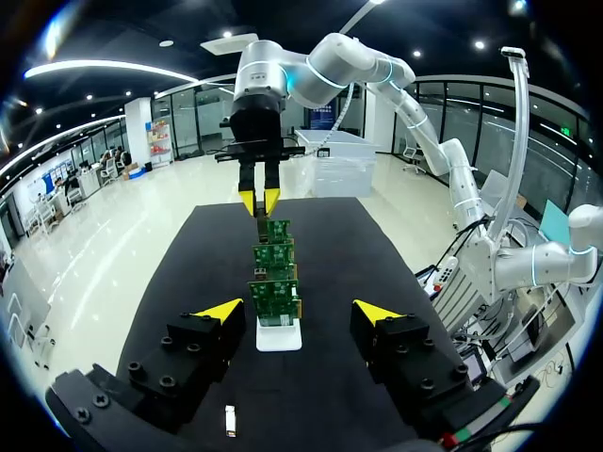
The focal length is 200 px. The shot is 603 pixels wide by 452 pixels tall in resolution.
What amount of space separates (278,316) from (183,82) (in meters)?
6.358

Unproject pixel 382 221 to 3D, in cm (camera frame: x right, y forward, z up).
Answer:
(91.2, 219.0, 8.9)

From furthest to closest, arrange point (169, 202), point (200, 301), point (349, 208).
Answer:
point (169, 202) > point (349, 208) > point (200, 301)

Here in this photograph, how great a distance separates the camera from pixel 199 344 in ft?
0.220

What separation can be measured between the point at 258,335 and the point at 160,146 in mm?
6253

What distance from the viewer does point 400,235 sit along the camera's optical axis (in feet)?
6.434

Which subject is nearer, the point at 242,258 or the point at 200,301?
the point at 200,301

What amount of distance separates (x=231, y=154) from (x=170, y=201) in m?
3.126

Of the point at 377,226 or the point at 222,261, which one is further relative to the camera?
the point at 377,226

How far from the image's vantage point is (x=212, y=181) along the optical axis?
3.246m

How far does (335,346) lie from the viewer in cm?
30.5

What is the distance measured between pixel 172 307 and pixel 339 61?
601 mm

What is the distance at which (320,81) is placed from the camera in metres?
0.302

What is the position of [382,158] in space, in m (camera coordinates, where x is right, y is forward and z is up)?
(2.232, 5.033, 1.995)

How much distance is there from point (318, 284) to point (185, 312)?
12.03 inches

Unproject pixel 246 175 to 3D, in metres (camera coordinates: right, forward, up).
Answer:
(-0.082, 0.269, 0.077)

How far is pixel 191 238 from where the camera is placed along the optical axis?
1.858 feet

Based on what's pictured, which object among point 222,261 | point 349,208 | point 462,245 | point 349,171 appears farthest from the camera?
point 349,171

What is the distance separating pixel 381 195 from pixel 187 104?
5.581m

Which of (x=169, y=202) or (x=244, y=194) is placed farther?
(x=169, y=202)

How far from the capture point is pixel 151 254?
5.291 feet

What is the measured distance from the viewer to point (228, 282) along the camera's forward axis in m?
0.427

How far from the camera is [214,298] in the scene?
1.257ft
